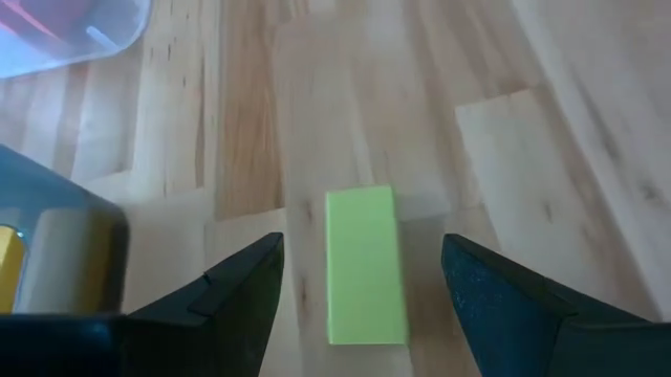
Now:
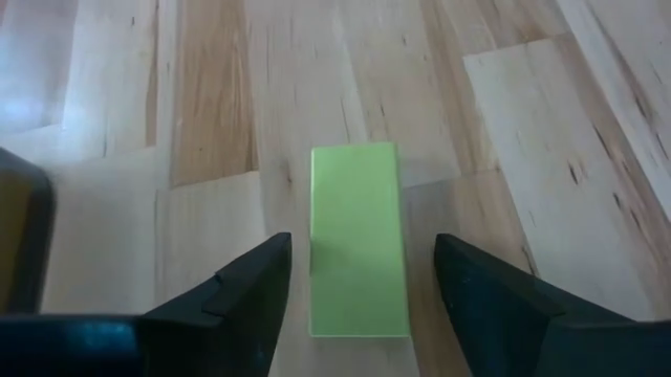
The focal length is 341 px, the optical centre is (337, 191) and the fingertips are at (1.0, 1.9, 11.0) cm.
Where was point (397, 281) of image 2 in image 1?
[395, 295]
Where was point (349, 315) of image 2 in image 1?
[357, 327]
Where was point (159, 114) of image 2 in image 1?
[206, 161]
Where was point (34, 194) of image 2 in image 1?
[114, 227]
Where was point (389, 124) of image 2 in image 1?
[390, 166]
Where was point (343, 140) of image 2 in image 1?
[353, 182]
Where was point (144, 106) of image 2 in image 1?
[194, 154]
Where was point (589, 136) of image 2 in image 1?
[562, 177]
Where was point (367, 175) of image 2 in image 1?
[370, 214]
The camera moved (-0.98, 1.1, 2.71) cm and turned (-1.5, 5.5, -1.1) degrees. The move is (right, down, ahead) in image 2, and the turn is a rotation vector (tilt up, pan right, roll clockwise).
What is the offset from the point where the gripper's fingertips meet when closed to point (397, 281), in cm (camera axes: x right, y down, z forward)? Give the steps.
Same point in image 1: (395, 295)
Lens distortion: small
Corrected for the turn = (395, 295) rotated by (1.5, -5.5, 1.1) degrees = (360, 285)
Disparity in x = 360 - 397 = -37 px
Pixels from centre = 360 - 337 = 23 px
Depth = (focal length * move right - pixels from centre * move ahead) / disparity = (341 * (-0.98) - 23 * 2.71) / (-37) = (-334.18 - 62.33) / (-37) = -396.51 / (-37) = 10.7 cm
Right of the camera = (x - centre x) * depth / focal length = (397 - 337) * 10.7 / 341 = 1.9 cm
Down from the camera = (y - centre y) * depth / focal length = (281 - 191) * 10.7 / 341 = 2.8 cm
Offset = (right, down, depth) - fingertips = (1.9, 2.8, 10.7) - (1.0, 1.9, 11.0) = (0.9, 0.9, -0.3) cm
Would closing now pinch that exact spot? yes
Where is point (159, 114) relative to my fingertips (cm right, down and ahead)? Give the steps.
Same point in image 1: (206, 161)
Lens distortion: small
Corrected for the turn = (206, 161) rotated by (1.5, -5.5, 1.1) degrees = (167, 148)
Disparity in y = 148 - 114 = 34 px
Pixels from centre = 148 - 191 = -43 px
Depth = (focal length * move down - pixels from centre * move ahead) / disparity = (341 * 1.1 - (-43) * 2.71) / 34 = (375.1 - (-116.53)) / 34 = 491.63 / 34 = 14.5 cm
Right of the camera = (x - centre x) * depth / focal length = (159 - 337) * 14.5 / 341 = -7.6 cm
Down from the camera = (y - centre y) * depth / focal length = (114 - 191) * 14.5 / 341 = -3.3 cm
Offset = (right, down, depth) - fingertips = (-7.6, -3.3, 14.5) - (1.0, 1.9, 11.0) = (-8.6, -5.2, 3.5) cm
Would closing now pinch that exact spot? no
